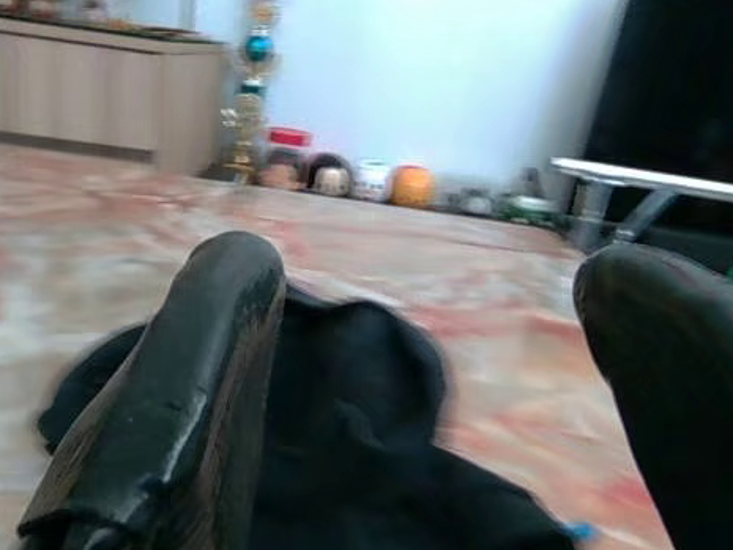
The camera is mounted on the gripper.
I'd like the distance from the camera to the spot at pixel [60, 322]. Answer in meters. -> roughly 0.390 meters
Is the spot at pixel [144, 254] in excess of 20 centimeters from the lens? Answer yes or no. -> yes
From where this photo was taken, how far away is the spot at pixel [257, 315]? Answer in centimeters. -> roughly 7.8 centimeters
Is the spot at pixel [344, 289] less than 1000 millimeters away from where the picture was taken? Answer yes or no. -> yes
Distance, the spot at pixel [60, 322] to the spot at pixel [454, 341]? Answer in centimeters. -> roughly 27.5 centimeters
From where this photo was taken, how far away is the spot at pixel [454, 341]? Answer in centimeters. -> roughly 48.3 centimeters
